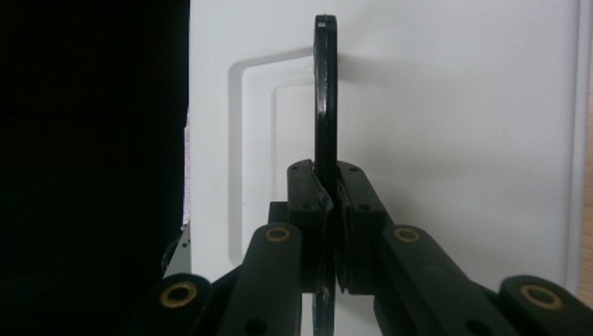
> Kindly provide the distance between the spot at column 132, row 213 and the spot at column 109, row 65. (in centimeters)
around 45.7 cm
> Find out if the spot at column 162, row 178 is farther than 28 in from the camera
yes
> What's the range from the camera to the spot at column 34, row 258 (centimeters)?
around 81.2 cm
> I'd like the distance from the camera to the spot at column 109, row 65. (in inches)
around 34.3 in
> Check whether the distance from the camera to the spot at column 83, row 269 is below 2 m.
yes
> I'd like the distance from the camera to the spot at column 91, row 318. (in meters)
around 0.912 m
